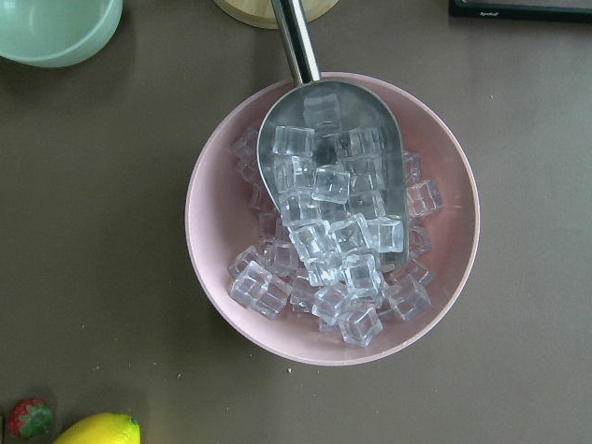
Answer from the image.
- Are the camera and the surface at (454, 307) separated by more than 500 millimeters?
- no
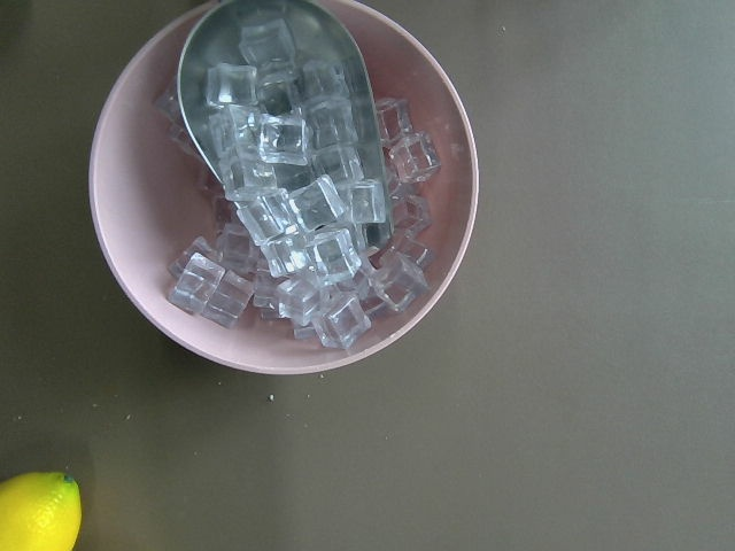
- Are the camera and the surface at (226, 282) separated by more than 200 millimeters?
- yes
